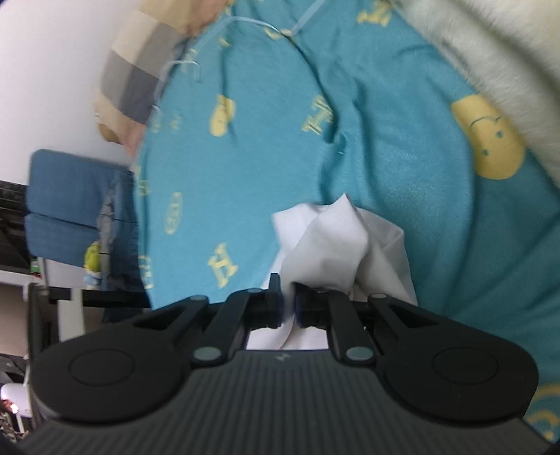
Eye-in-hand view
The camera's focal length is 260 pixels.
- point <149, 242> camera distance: 21.5 in
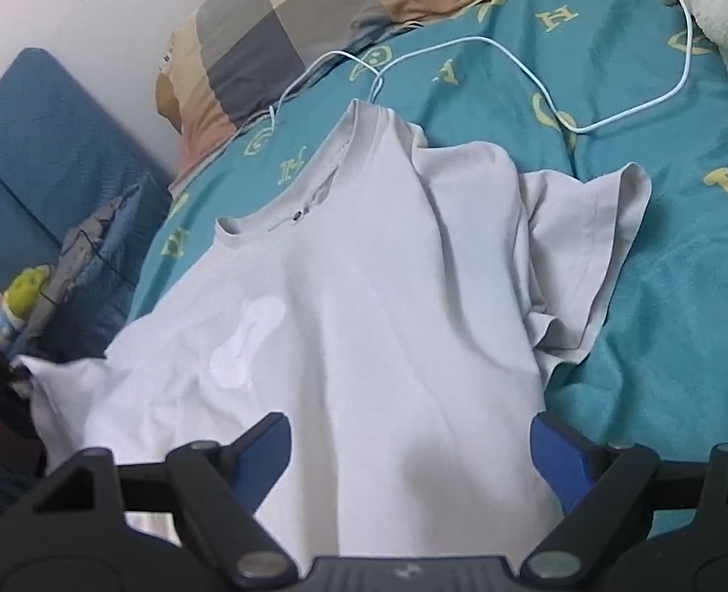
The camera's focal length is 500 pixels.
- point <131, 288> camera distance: 39.1 in
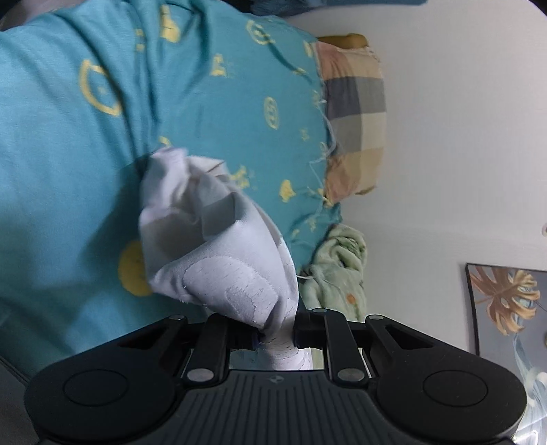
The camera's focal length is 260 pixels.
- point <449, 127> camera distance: 40.7 in
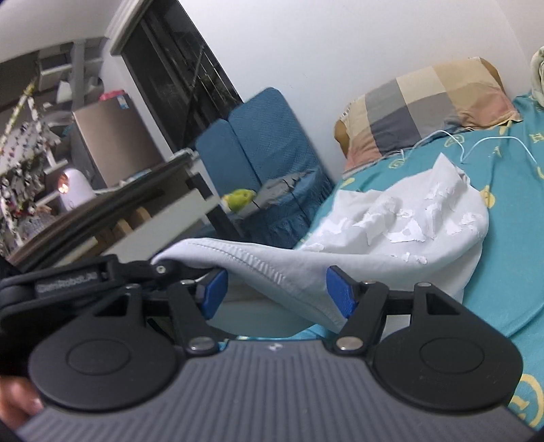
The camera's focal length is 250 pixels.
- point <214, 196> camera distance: 34.2 in
